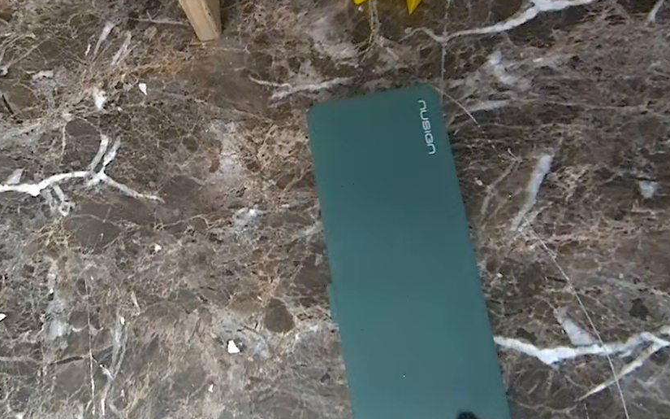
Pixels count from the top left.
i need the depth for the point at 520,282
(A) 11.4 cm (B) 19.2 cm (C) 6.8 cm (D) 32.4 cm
D

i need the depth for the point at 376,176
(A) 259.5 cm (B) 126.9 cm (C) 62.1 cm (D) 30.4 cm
D

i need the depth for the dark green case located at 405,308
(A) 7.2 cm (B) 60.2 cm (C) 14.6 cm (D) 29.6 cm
D

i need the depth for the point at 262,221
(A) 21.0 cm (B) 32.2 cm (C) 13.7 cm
B

